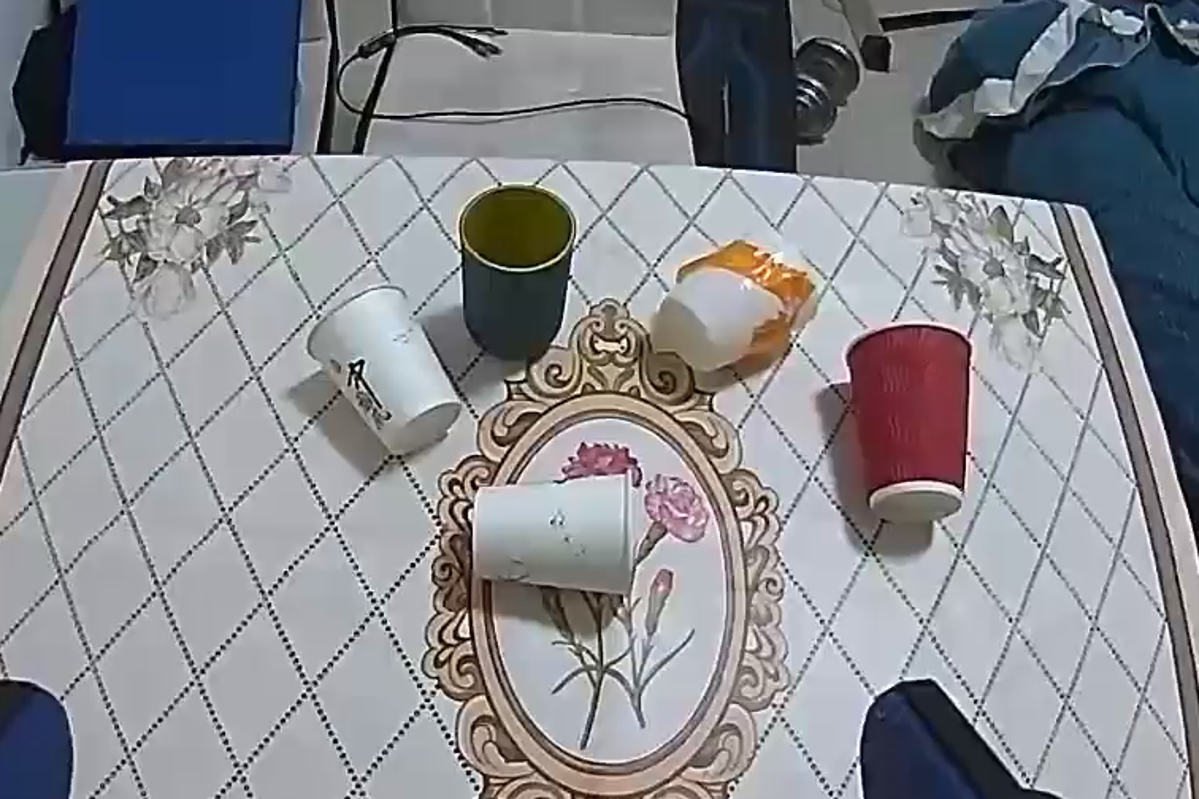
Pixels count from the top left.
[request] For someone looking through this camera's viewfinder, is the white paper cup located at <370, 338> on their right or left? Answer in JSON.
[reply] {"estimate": "left"}
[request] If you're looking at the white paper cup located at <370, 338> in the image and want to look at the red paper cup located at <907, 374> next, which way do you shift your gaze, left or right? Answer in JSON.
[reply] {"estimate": "right"}
